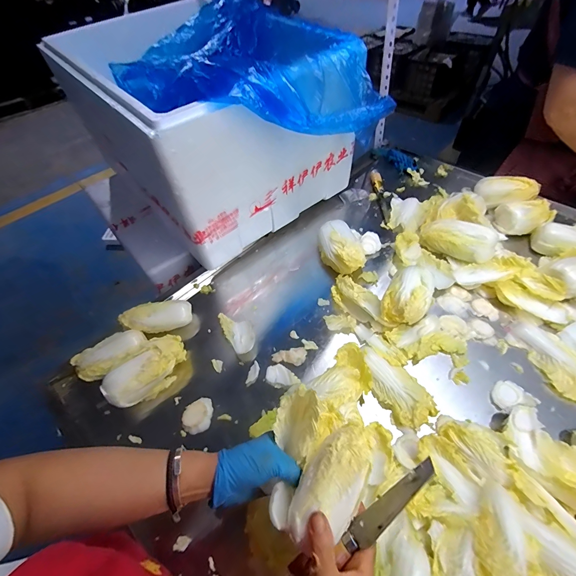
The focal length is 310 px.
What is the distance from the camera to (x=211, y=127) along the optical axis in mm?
457

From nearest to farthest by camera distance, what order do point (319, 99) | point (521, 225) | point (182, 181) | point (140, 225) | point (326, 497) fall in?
point (326, 497)
point (182, 181)
point (319, 99)
point (521, 225)
point (140, 225)

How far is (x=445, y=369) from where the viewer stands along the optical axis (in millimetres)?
531

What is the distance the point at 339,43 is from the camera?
22.16 inches

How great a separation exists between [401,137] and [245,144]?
2.12 metres

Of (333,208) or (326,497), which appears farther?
(333,208)

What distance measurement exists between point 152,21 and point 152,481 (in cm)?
103.0

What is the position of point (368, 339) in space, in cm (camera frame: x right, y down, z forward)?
(14.7, 9.4, 56.4)

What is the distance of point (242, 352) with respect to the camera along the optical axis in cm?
55.4

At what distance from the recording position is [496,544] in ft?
1.15

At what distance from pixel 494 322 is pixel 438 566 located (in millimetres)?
397

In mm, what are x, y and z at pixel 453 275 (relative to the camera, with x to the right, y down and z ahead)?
(341, -25, 637)

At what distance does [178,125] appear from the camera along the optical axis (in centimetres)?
42.7

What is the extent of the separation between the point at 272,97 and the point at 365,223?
388 mm

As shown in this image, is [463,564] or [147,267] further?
[147,267]

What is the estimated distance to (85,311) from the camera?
5.225 feet

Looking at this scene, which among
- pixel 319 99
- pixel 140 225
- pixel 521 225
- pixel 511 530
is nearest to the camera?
pixel 511 530

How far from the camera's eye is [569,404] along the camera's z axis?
0.50m

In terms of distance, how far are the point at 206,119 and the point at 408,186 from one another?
2.004 ft

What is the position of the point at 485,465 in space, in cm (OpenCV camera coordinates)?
(26.3, 23.7, 41.3)

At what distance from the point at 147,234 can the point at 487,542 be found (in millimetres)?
821

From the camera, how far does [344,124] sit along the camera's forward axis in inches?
20.55
